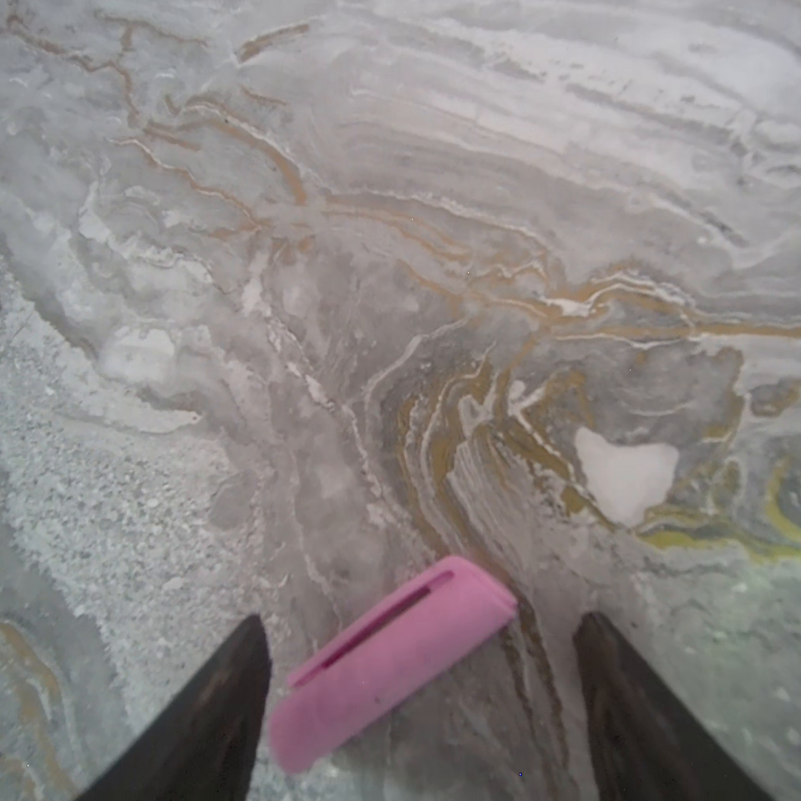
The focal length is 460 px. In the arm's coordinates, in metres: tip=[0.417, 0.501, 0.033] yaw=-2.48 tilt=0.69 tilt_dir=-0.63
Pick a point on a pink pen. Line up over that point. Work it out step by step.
Pink pen: pixel (445, 613)
Where the gripper would land: (417, 638)
Gap right in the image ≈ 0.005 m
Gap up in the image ≈ 0.005 m
Image right, in the arm's axes = (cos(yaw), sin(yaw)) = (cos(-2.48), sin(-2.48)) = (-0.789, -0.614)
Image up, in the arm's axes = (-sin(yaw), cos(yaw)) = (0.614, -0.789)
Move = gap right × image right + gap up × image up = 0.005 × (-0.789, -0.614) + 0.005 × (0.614, -0.789) = (-0.001, -0.007) m
New position = tip + move = (0.417, 0.501) + (-0.001, -0.007) = (0.416, 0.494) m
Length of the move = √((-0.001)² + (-0.007)²) = 0.007 m
Already lined up (within 0.02 m)? 0.007 < 0.02, so yes
